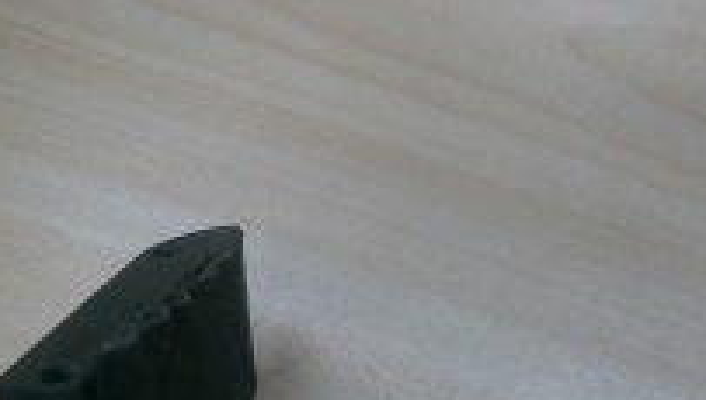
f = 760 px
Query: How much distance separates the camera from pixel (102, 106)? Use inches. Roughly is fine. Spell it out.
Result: five inches
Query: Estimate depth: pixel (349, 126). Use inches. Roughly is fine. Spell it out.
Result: five inches
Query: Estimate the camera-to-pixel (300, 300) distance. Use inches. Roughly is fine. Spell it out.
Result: four inches
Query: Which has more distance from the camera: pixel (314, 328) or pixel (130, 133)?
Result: pixel (130, 133)
